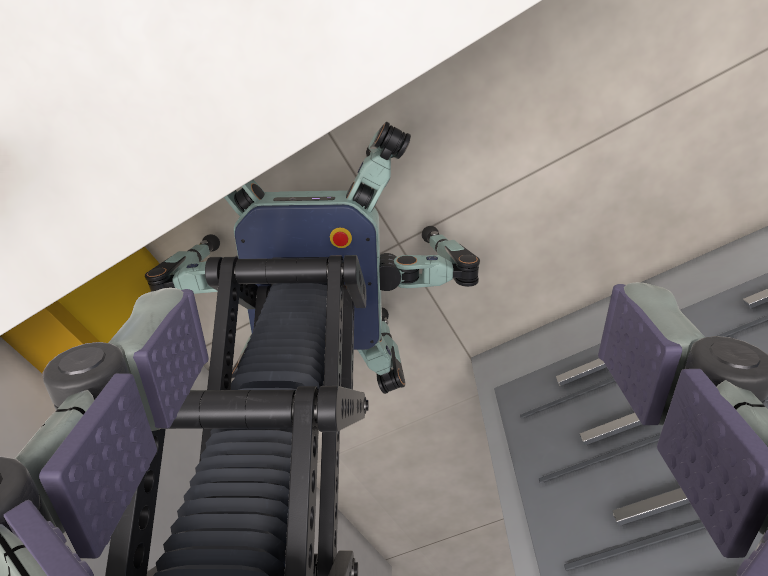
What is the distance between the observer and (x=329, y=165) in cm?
135.2

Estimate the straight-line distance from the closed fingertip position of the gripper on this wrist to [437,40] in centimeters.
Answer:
46.6

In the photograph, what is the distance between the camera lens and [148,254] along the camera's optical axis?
1.473m

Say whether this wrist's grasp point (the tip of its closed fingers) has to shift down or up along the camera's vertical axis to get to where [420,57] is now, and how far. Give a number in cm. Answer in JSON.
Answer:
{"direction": "up", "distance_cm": 24.3}

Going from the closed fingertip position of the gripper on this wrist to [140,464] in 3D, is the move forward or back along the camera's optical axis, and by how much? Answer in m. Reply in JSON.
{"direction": "back", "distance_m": 0.031}

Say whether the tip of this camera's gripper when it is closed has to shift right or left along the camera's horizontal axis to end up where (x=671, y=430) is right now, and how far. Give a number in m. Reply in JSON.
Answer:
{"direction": "right", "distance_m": 0.054}

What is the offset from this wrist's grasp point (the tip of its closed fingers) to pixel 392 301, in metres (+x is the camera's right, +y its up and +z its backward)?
(0.020, -0.031, -1.407)

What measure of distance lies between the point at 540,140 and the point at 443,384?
31.74 inches

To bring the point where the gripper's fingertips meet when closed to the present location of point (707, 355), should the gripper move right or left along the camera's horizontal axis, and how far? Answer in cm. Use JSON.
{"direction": "right", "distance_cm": 6.0}

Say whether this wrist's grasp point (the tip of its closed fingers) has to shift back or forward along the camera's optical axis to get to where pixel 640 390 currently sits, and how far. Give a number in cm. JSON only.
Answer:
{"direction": "back", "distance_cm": 2.1}

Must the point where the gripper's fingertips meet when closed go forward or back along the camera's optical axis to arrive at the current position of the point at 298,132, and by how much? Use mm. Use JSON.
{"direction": "forward", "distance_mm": 433}

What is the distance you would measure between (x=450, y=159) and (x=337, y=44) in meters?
0.841

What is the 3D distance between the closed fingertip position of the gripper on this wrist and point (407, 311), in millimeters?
1426

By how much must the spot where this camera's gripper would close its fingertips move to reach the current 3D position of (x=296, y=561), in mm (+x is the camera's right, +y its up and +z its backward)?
(-94, -269, -393)

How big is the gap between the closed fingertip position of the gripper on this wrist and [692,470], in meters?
0.072

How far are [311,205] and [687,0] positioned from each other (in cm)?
94.2

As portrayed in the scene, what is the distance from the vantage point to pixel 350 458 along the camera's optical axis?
186.8 centimetres

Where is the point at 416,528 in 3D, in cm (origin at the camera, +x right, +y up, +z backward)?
(12.7, -93.8, -204.7)

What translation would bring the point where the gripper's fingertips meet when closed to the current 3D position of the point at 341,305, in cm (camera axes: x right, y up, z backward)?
(-7.7, -2.1, -74.9)

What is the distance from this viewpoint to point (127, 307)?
1.308 m
